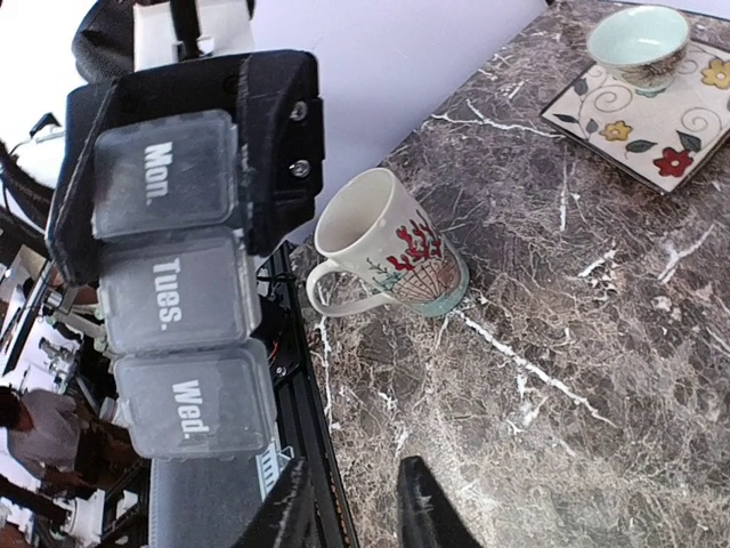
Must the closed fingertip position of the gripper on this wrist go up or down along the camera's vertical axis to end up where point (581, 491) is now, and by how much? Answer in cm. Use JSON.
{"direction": "down", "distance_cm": 9.7}

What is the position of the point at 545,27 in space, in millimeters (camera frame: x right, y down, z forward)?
(318, -409, 506)

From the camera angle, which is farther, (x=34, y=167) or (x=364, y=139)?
(x=364, y=139)

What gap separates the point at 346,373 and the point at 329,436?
75 millimetres

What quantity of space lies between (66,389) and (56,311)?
114.34 inches

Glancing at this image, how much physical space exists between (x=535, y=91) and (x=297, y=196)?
0.47 m

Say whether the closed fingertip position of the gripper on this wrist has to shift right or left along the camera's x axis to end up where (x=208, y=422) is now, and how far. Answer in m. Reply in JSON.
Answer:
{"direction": "left", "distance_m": 0.036}

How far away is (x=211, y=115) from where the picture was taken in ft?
0.28

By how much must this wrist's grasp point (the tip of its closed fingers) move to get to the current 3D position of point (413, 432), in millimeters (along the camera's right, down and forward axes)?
(54, 92, 243)

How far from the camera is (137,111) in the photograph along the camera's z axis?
118mm

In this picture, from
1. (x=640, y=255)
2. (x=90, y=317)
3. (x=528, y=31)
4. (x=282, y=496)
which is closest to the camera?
(x=282, y=496)

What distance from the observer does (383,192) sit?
0.34 meters

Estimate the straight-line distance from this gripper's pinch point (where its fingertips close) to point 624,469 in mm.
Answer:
222

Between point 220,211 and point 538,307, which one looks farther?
point 538,307

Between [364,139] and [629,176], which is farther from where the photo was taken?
[364,139]

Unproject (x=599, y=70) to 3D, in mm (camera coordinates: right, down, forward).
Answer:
(295, -246, 362)

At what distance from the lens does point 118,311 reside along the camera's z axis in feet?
0.28

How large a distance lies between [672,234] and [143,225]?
0.35 m

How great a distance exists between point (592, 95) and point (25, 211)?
0.66m

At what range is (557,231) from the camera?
33.4cm

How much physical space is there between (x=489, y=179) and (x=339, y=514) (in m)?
0.40

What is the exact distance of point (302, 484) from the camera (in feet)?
0.28

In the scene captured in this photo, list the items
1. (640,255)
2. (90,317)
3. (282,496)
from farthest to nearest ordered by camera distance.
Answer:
(90,317) > (640,255) > (282,496)

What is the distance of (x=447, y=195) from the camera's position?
1.559 feet

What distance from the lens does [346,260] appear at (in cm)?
31.9

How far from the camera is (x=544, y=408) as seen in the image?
0.26 meters

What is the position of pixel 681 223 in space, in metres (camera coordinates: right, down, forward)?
(0.270, -0.043, 0.242)
